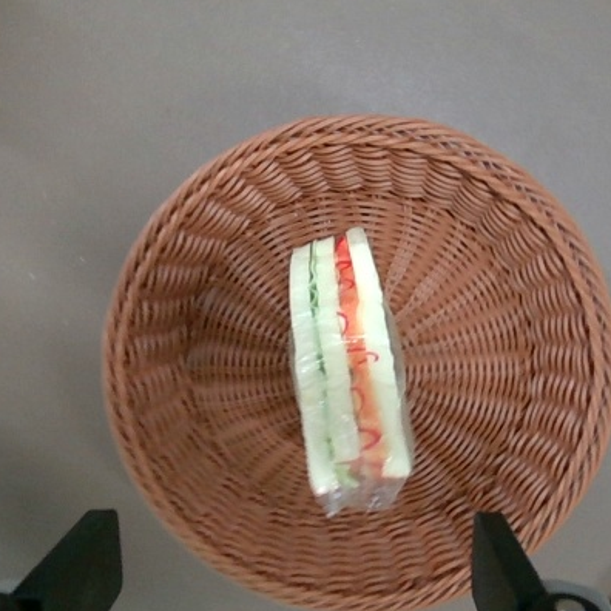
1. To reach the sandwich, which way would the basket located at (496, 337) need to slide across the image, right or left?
left
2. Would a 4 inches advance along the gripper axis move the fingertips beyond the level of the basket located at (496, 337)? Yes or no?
No.
